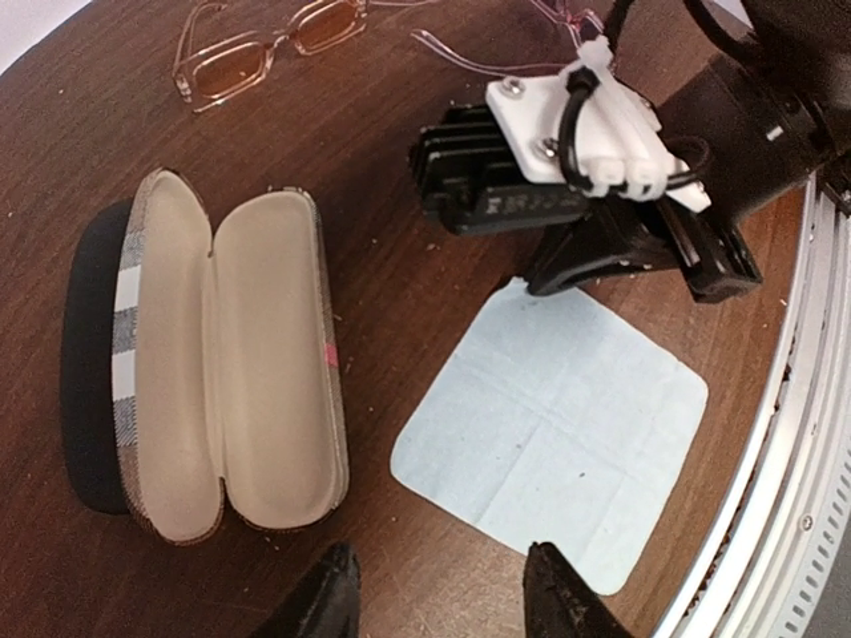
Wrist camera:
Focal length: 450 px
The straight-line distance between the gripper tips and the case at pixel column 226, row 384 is 14cm.
